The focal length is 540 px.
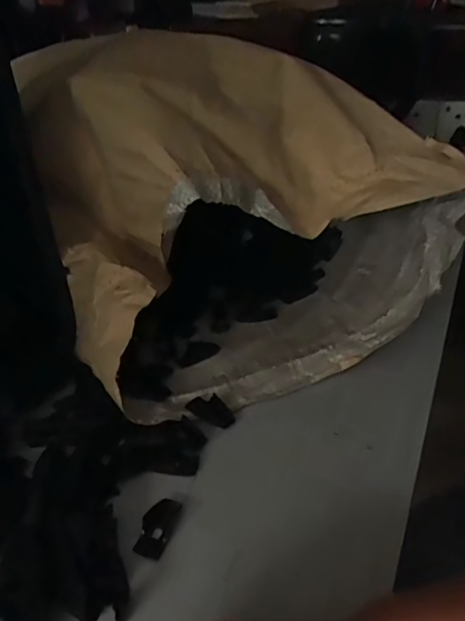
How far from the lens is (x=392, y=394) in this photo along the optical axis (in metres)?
0.445

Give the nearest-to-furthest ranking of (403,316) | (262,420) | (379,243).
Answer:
1. (262,420)
2. (403,316)
3. (379,243)

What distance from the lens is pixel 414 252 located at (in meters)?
0.511

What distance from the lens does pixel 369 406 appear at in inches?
17.57

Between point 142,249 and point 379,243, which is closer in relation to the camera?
point 142,249

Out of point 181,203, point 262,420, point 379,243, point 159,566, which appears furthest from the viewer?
point 379,243

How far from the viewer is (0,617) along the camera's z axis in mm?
309

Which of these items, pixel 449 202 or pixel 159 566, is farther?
pixel 449 202

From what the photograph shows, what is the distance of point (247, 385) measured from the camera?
0.478 metres

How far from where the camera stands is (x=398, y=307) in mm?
505

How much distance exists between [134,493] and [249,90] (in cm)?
37.3

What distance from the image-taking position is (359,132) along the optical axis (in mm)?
492

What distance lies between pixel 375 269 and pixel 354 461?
21.0cm

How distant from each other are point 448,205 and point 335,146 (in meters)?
0.111

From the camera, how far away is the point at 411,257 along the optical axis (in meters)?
0.514

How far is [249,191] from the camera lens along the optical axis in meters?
0.444

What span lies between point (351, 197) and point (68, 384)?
0.299 m

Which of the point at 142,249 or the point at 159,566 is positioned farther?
the point at 142,249

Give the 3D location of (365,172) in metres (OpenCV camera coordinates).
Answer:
(0.118, -0.122, 0.477)

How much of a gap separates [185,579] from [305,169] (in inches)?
13.49

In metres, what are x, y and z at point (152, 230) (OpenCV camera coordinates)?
(-0.071, -0.071, 0.475)

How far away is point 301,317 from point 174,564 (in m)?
0.278

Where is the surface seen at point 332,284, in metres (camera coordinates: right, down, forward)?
(0.108, -0.028, 0.585)
